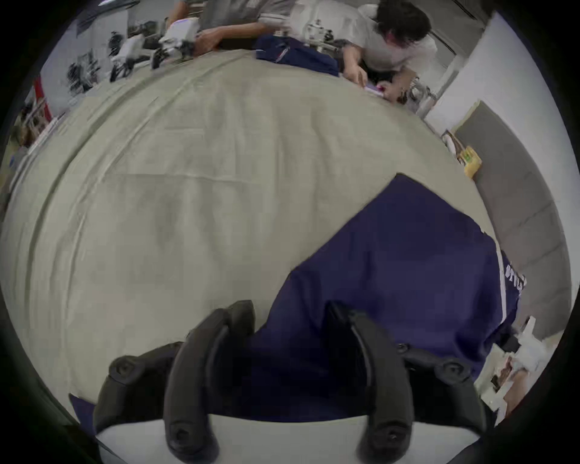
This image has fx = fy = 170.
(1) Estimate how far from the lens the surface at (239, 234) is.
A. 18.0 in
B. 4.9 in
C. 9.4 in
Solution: B.
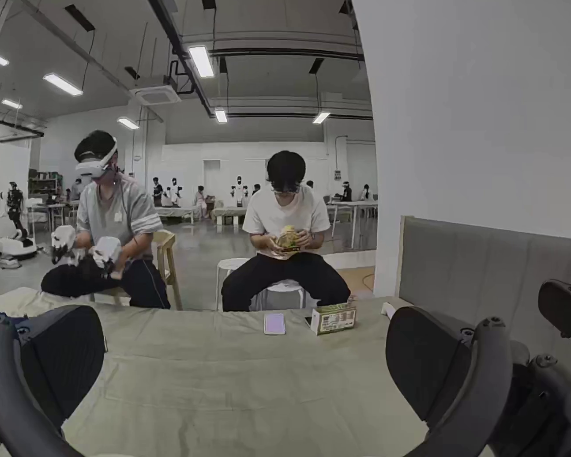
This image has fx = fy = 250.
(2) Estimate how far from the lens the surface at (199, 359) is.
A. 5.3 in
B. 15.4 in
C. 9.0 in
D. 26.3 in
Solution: D.
